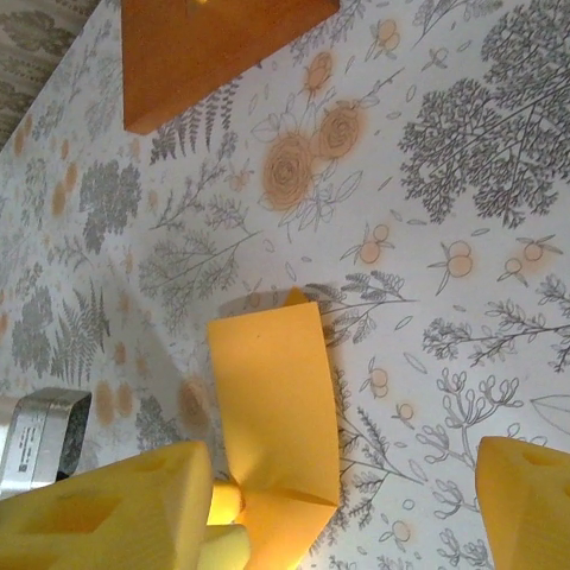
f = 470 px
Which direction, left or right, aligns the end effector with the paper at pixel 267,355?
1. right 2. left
2. left
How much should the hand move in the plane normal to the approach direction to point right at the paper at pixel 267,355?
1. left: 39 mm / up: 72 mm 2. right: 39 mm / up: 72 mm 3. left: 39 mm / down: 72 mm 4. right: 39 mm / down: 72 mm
3. left: 39 mm / down: 72 mm
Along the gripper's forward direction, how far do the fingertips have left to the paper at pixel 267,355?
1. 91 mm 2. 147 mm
2. 147 mm
